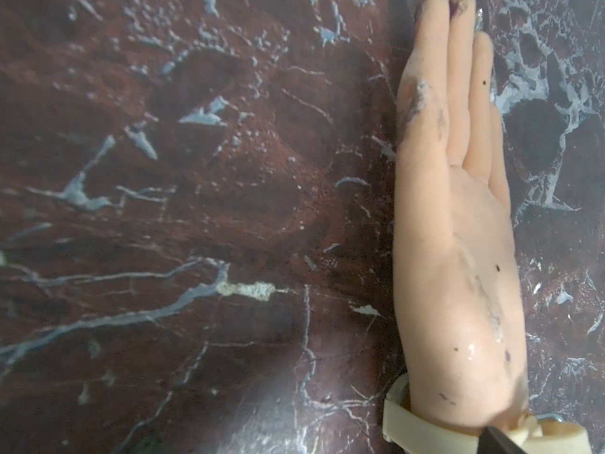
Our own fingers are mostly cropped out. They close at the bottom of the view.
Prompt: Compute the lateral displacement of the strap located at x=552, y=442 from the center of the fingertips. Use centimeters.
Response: right 7.9 centimeters

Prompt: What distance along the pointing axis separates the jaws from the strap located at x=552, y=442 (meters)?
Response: 0.007 meters

